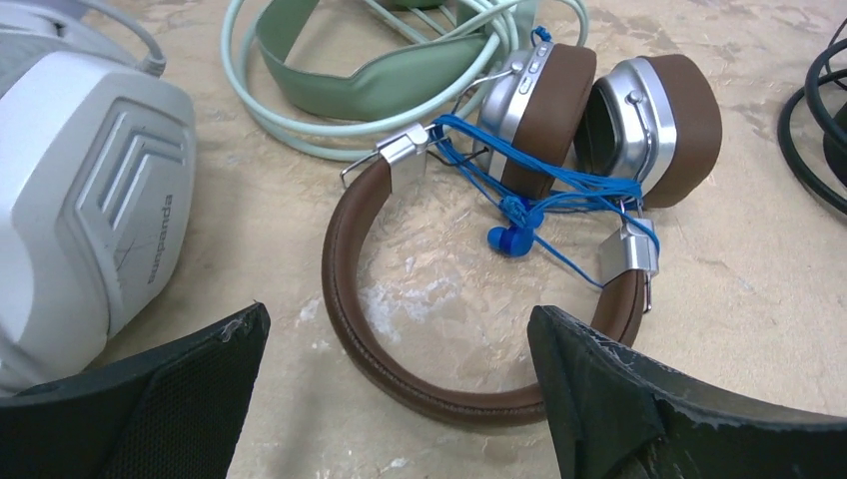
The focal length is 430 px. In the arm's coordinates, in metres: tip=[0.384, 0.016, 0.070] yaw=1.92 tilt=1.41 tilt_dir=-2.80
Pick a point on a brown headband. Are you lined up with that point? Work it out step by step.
Brown headband: at (346, 299)
Where the gripper would land if lowered vertically: (405, 366)
Gap right in the image ≈ -0.025 m
Gap up in the image ≈ 0.017 m
Image right, in the arm's axes = (cos(yaw), sin(yaw)) = (cos(1.92), sin(1.92)) = (-0.342, 0.940)
Image up, in the arm's axes = (-sin(yaw), cos(yaw)) = (-0.940, -0.342)
Move = gap right × image right + gap up × image up = -0.025 × (-0.342, 0.940) + 0.017 × (-0.940, -0.342) = (-0.007, -0.029) m
Goal = tip + move = (0.384, 0.016) + (-0.007, -0.029) = (0.377, -0.013) m
Length of the move = √((-0.007)² + (-0.029)²) = 0.030 m
Lined up (within 0.02 m)? 0.030 ≥ 0.02, so no
